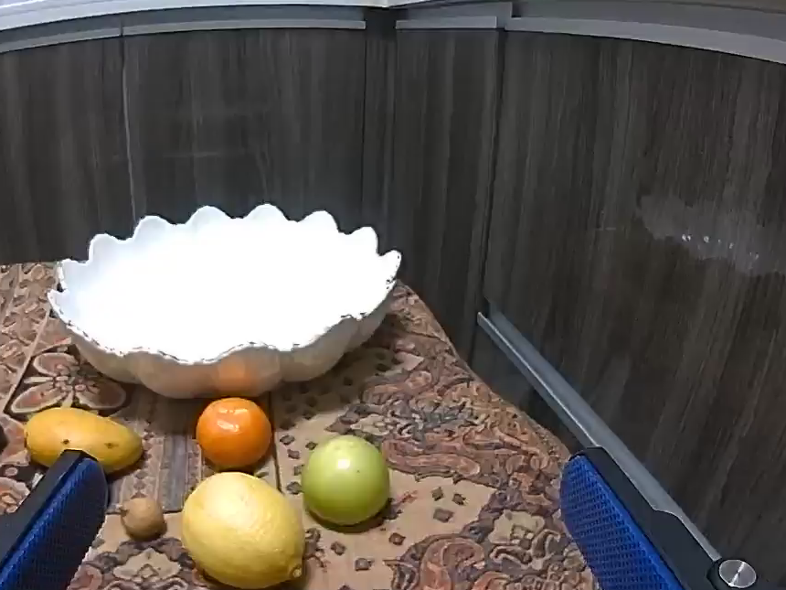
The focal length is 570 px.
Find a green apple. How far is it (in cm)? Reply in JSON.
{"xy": [346, 475], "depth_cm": 27.6}
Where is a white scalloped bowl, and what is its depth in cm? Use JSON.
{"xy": [214, 305], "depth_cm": 51.0}
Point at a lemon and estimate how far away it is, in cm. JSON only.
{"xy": [239, 529], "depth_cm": 23.1}
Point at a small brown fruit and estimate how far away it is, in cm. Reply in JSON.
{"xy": [143, 520], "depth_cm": 26.6}
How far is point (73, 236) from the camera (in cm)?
90.3
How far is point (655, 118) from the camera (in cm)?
33.8
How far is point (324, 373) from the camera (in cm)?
42.0
